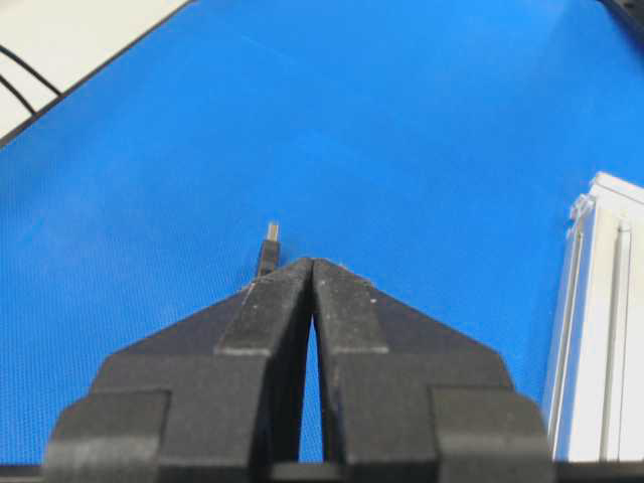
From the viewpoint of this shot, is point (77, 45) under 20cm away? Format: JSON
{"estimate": false}
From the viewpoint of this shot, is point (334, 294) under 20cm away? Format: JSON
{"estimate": true}
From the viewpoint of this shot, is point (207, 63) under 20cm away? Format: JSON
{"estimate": false}
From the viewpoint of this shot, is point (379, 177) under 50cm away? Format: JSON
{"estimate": true}
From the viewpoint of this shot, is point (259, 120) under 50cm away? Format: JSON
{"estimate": true}
